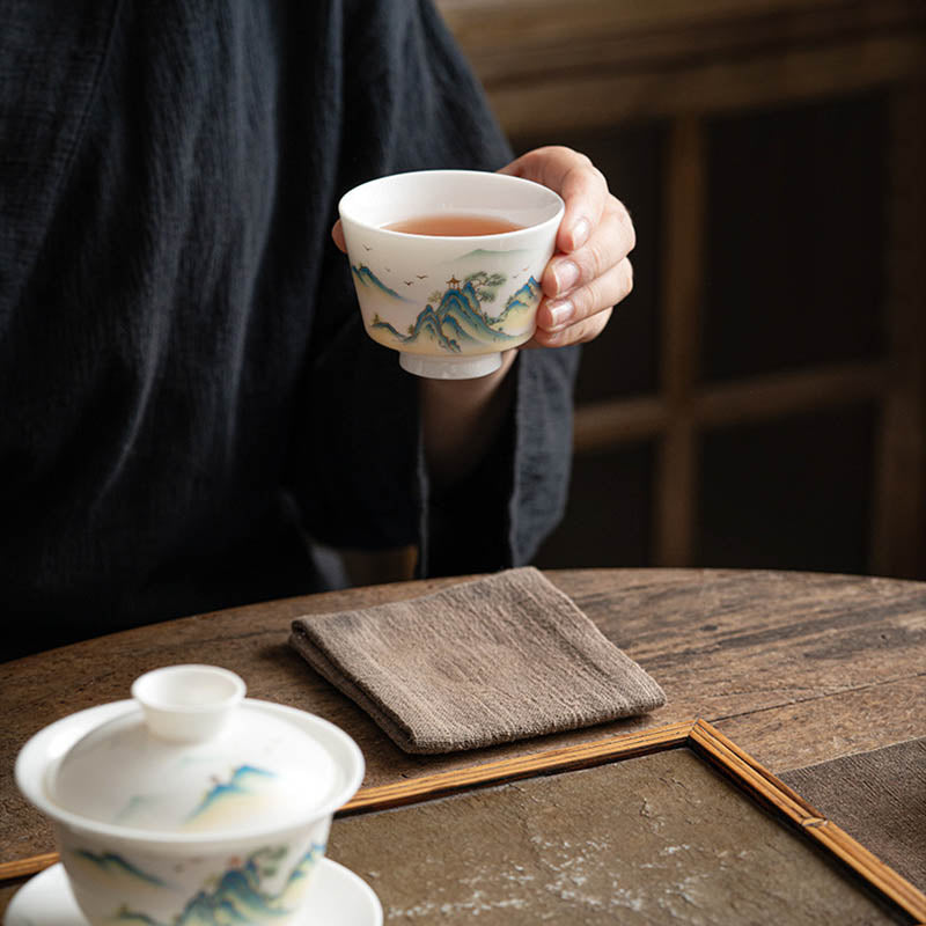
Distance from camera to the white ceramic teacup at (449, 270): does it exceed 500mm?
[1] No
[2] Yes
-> [2] Yes
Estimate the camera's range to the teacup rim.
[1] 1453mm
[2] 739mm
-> [2] 739mm
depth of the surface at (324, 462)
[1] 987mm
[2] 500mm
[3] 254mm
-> [1] 987mm
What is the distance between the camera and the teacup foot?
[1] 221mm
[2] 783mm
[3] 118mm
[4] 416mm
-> [2] 783mm
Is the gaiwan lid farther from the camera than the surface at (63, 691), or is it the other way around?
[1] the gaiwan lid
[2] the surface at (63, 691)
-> [2] the surface at (63, 691)
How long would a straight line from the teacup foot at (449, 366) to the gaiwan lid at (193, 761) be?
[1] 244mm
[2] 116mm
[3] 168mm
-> [1] 244mm
